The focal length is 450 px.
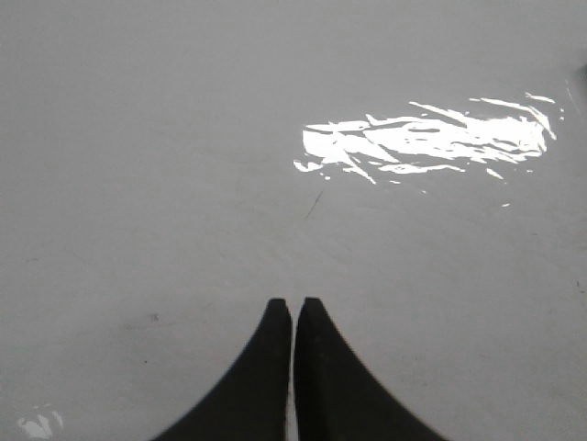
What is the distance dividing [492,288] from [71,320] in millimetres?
181

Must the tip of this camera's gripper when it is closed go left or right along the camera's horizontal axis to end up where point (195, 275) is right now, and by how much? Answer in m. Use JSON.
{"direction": "left", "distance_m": 0.043}

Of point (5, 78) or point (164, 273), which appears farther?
point (5, 78)

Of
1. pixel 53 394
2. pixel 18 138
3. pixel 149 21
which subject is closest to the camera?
pixel 53 394

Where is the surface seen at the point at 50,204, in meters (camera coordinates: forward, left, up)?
(0.212, 0.113, -0.001)

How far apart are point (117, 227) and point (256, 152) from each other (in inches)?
2.87

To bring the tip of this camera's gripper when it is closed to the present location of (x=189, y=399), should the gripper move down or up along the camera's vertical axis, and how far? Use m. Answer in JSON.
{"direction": "down", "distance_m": 0.046}

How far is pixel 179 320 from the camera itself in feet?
0.64

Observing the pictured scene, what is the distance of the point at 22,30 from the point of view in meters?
0.24

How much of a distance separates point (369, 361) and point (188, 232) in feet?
0.32

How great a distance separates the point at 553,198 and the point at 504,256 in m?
0.04

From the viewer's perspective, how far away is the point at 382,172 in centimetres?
21.9

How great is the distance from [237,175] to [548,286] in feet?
0.48

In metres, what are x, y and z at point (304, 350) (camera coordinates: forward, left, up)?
(0.090, -0.002, -0.029)

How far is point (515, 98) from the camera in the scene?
233 mm

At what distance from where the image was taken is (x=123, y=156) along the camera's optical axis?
22.1 centimetres

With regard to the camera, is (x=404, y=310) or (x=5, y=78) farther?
(x=5, y=78)

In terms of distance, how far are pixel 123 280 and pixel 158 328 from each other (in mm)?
27

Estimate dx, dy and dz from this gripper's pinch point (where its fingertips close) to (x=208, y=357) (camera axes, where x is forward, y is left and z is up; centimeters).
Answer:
(7.2, 3.5, -3.1)

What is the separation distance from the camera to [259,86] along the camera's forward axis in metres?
0.24

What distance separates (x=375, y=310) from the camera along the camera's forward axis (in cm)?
19.4

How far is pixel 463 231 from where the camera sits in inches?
8.15

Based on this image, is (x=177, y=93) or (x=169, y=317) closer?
(x=169, y=317)

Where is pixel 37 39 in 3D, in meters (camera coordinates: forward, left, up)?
(0.243, 0.137, 0.086)

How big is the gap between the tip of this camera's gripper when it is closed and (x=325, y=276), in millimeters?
85

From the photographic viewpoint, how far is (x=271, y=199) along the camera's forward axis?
21.3 centimetres

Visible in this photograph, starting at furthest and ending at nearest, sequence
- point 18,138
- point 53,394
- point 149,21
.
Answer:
point 149,21 → point 18,138 → point 53,394
